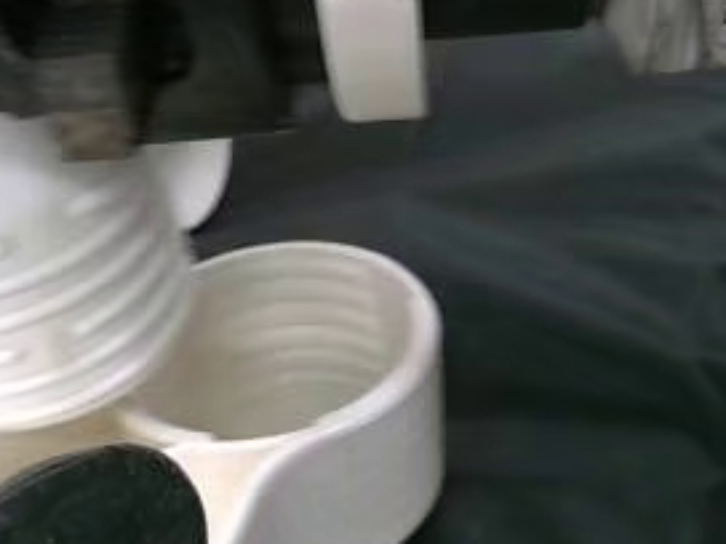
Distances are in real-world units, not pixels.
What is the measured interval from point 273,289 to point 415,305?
3.5 centimetres

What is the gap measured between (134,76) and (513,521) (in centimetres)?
11.5

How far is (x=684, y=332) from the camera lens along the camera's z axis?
0.756 ft

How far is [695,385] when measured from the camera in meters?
0.218

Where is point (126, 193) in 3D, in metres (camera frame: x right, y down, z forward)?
(-0.030, -0.009, 0.140)

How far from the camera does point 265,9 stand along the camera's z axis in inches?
4.42

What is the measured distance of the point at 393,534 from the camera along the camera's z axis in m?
0.181

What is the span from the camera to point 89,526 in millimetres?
80

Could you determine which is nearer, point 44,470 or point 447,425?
point 44,470

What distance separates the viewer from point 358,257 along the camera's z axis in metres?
0.200

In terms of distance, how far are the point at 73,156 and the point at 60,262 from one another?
0.79 inches

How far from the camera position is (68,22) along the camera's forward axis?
107mm

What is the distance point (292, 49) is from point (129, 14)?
17mm

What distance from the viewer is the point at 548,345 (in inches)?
9.11

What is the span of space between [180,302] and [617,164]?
0.165 meters

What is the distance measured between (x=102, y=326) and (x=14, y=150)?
0.028m

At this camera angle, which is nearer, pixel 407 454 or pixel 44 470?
pixel 44 470

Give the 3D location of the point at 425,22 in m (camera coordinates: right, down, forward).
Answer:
(0.007, -0.025, 0.112)

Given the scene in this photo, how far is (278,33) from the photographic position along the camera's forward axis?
11.4 cm

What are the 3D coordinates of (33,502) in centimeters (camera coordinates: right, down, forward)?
(-2.5, 1.7, 8.0)
